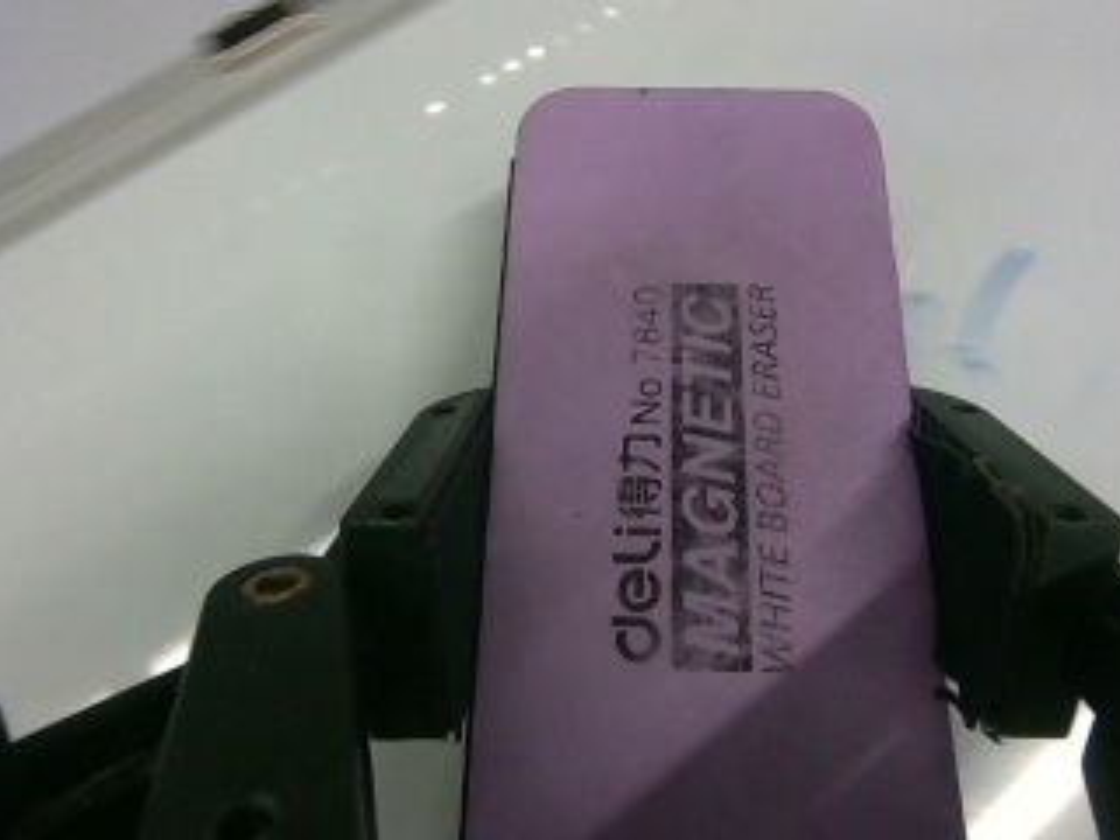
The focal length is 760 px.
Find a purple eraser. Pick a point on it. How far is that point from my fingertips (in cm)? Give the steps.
Where the fingertips would meet: at (687, 471), depth ≈ 11.4 cm
Purple eraser: at (708, 708), depth ≈ 7.5 cm
Forward = object depth − fingertip depth = 7.5 − 11.4 = -3.9 cm
Right of the fingertips ≈ -0.1 cm
Down from the fingertips ≈ 2.1 cm
Distance = √(forward² + right² + down²) = √((-3.9)² + (-0.1)² + 2.1²) = 4.4 cm
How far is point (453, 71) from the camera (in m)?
0.145
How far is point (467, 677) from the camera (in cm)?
7.7
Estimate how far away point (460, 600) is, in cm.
7.4
